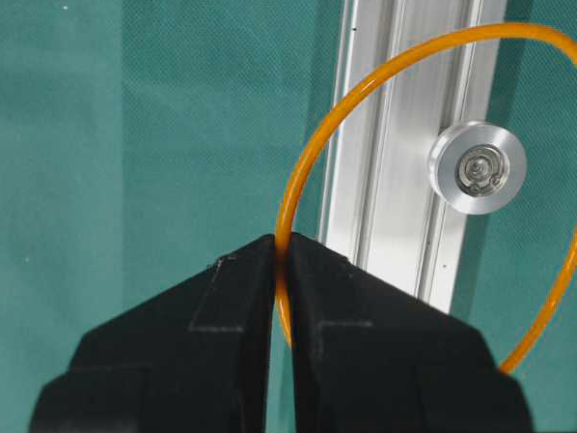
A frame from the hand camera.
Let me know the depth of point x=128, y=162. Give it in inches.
The depth is 11.0 in.
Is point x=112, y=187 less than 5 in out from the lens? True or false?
false
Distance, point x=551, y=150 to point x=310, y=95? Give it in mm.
approx 115 mm
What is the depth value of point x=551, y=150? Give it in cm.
I'd estimate 29.0 cm.
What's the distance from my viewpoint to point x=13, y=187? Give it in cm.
The depth is 27.8 cm.
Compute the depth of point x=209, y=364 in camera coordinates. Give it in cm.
That's 7.6 cm.
